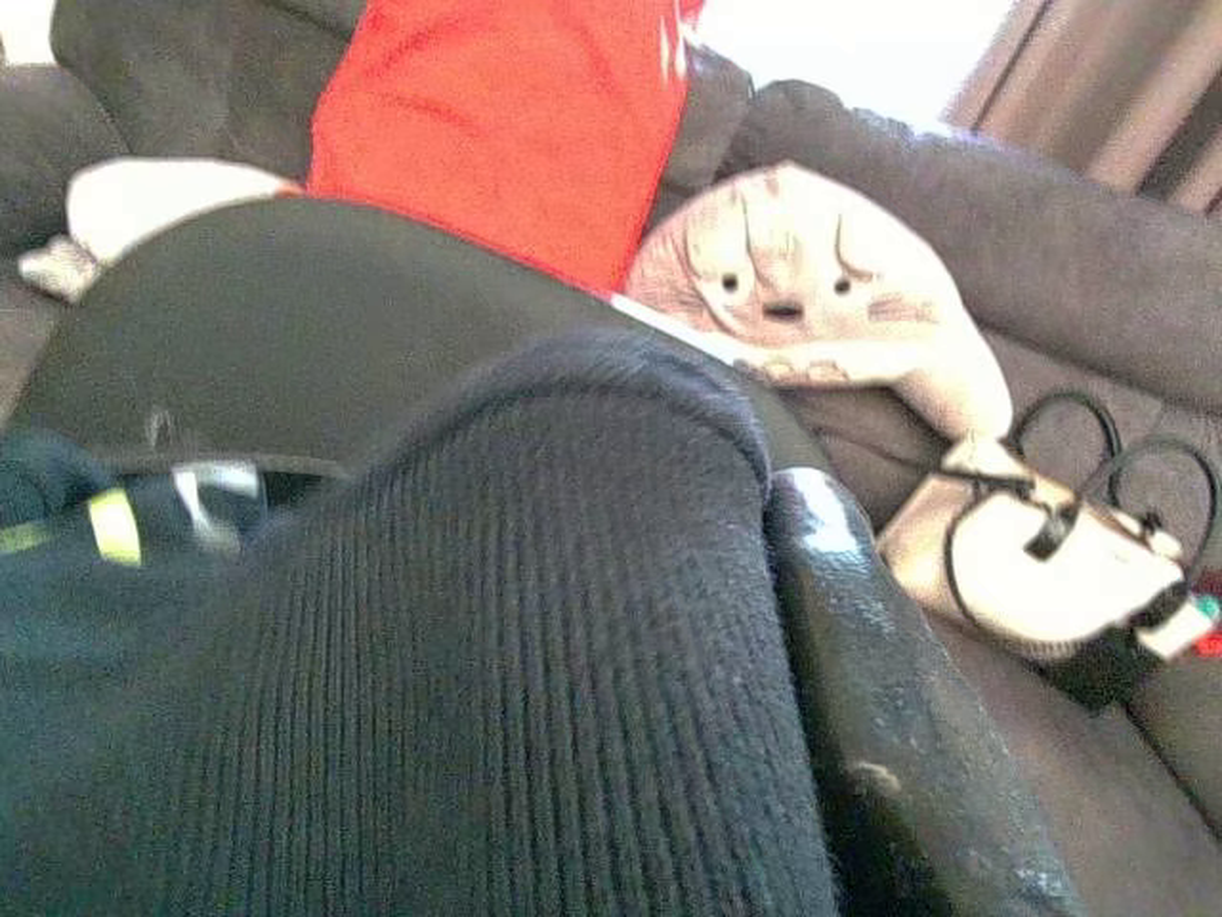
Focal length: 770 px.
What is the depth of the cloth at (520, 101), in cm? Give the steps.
True size ≈ 37.9 cm
Edge pixels: (350, 44), (667, 152)
Apparent size = √((667 - 350)² + (152 - 44)²) = 335 px
Distance from the camera = focal length × true size / apparent size = 770 × 37.9 / 335 = 87.1 cm
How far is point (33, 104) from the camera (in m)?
0.874
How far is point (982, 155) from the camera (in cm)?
98.5
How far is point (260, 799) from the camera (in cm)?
6.2
